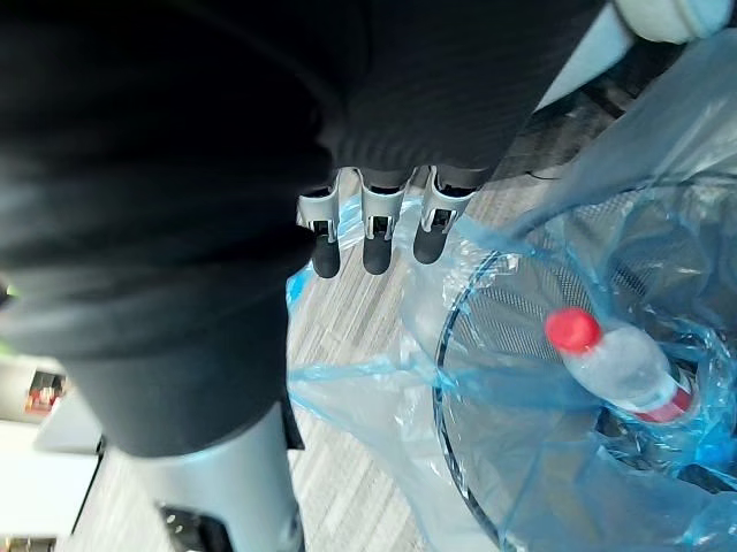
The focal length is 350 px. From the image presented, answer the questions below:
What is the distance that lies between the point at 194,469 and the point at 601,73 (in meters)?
0.49

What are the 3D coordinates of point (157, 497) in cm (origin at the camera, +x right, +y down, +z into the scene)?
(-3.9, 4.0, 6.8)

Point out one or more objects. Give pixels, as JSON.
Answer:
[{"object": "red cap", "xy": [574, 330]}]

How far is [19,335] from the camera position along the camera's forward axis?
50 millimetres

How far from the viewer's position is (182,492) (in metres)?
0.07

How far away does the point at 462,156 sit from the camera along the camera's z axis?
0.08 m

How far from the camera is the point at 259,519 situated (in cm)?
7.3

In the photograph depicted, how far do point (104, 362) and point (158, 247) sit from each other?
0.071 ft

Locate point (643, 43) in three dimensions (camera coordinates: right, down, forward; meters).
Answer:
(0.286, -0.251, 0.342)

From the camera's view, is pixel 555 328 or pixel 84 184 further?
pixel 555 328

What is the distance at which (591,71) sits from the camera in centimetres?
36.0

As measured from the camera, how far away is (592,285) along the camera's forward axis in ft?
0.88

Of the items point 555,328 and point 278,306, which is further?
point 555,328

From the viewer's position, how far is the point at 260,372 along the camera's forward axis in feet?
0.21

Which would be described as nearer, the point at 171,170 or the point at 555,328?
the point at 171,170

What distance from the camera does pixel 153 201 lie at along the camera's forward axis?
1.76 inches

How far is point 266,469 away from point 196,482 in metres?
0.01
